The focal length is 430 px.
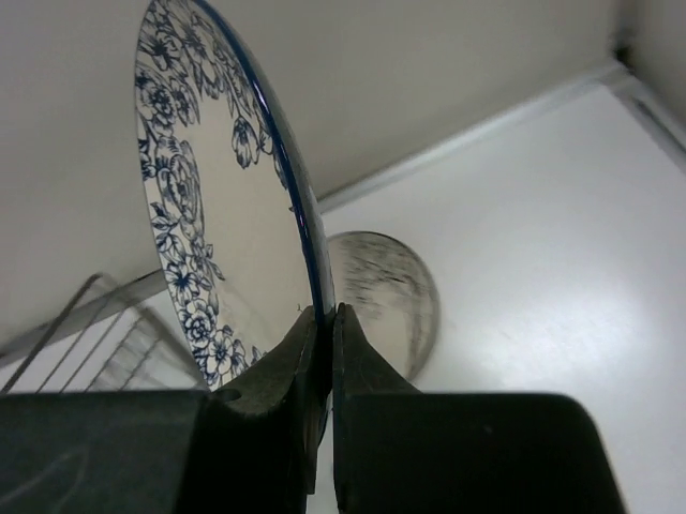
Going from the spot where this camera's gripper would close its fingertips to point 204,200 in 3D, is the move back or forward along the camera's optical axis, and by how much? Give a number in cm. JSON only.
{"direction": "forward", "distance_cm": 6.2}

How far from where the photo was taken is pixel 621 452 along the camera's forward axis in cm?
34.7

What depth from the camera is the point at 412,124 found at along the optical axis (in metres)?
0.538

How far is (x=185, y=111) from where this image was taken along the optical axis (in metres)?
0.195

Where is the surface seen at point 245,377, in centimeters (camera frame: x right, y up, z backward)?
(-2.0, -2.4, -8.5)

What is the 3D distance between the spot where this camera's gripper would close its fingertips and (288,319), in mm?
43

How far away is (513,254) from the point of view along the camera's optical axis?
0.454m

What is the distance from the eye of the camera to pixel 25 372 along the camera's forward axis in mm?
720

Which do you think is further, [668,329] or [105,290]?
[105,290]

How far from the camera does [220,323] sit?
9.03 inches

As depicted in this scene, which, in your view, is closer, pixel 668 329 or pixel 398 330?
pixel 668 329

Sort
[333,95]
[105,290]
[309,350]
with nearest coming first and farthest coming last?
[309,350], [333,95], [105,290]

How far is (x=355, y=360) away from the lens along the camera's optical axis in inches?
3.67

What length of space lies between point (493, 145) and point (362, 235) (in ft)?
0.645

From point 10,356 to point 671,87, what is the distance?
108.2cm

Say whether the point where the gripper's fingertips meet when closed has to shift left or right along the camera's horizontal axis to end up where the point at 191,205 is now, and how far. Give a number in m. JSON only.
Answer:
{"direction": "left", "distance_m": 0.074}

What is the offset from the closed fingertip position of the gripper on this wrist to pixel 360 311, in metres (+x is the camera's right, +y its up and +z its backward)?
(0.023, -0.041, -0.350)

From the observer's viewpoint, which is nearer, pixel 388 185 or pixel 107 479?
pixel 107 479

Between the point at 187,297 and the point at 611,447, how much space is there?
359 millimetres

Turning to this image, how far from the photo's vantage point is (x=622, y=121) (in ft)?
1.526

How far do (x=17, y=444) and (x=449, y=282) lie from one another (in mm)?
462

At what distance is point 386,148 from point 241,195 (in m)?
0.408

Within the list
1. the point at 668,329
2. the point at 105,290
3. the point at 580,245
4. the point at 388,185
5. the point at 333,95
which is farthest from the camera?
the point at 105,290

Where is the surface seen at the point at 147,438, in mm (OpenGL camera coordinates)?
(-15, -13, -31)

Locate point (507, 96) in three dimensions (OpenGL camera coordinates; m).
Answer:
(0.202, 0.204, -0.524)

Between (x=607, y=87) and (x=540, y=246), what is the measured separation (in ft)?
0.723

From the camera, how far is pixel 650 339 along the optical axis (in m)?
0.371
